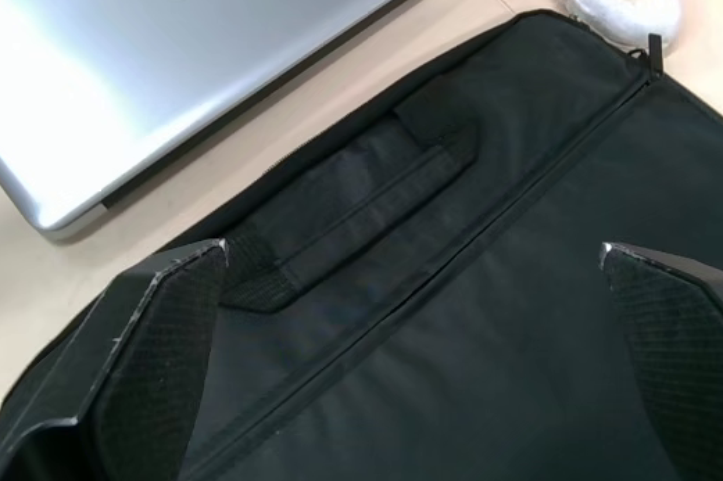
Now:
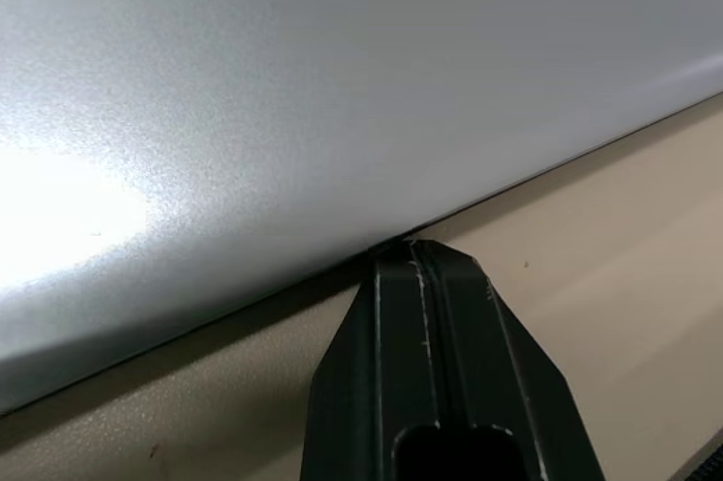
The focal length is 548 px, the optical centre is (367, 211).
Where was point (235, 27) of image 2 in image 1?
[189, 54]
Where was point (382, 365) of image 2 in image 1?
on the gripper
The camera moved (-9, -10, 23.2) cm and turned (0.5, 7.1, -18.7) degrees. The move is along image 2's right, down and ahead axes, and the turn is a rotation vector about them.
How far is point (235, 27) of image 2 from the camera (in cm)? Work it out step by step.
Same point in image 1: (189, 54)
Lens distortion: small
Corrected for the turn = (189, 54) rotated by (-0.5, -7.1, 18.7) degrees = (175, -9)
Shift in x = 175 - 235 = -60 px
Pixels from centre = 175 - 367 = -192 px
Depth = (focal length * move right - pixels from centre * move ahead) / shift = (548 * (-9) - (-192) * 23.2) / (-60) = (-4932 - (-4454.4)) / (-60) = -477.6 / (-60) = 8.0 cm
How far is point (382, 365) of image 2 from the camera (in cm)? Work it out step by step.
Same point in image 1: it moves with the camera, so can't triangulate
Estimated depth: about 6.3 cm
